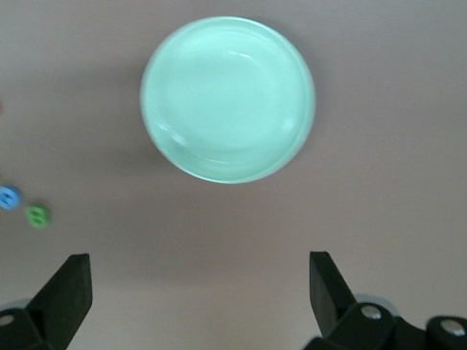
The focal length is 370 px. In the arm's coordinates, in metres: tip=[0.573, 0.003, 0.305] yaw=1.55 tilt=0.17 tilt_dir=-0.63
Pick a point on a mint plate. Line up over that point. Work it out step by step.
Mint plate: pixel (228, 99)
Spot straight below the gripper: (237, 110)
Error right in the image ≈ -0.010 m
Error up in the image ≈ 0.014 m
Image right, in the arm's axes = (cos(yaw), sin(yaw)) = (cos(1.55), sin(1.55)) = (0.021, 1.000)
Image up, in the arm's axes = (-sin(yaw), cos(yaw)) = (-1.000, 0.021)
Move = error right · image right + error up · image up = -0.010 · (0.021, 1.000) + 0.014 · (-1.000, 0.021) = (-0.014, -0.010) m
New position = tip + move = (0.573, 0.003) + (-0.014, -0.010) = (0.559, -0.007) m
Length of the move = √((-0.014)² + (-0.010)²) = 0.017 m
Lined up before moving (within 0.02 m)? 0.017 < 0.02, so yes
